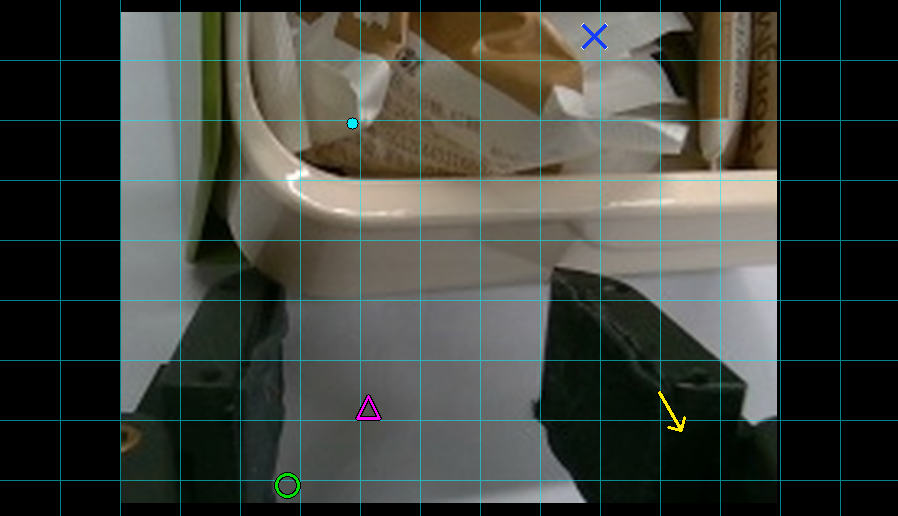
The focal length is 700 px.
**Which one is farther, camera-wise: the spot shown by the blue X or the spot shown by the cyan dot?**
Of the spot shown by the blue X and the spot shown by the cyan dot, the more distant from the viewpoint is the spot shown by the blue X.

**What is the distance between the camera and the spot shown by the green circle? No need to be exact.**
The spot shown by the green circle has a depth from the camera of 5 inches.

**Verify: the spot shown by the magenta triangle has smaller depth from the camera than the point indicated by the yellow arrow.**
No

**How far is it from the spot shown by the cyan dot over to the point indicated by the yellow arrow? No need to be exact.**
The direct distance between the spot shown by the cyan dot and the point indicated by the yellow arrow works out to 2 inches.

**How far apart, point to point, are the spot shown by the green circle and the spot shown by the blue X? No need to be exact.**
Measured in 3D, the distance from the spot shown by the green circle to the spot shown by the blue X is 4 inches.

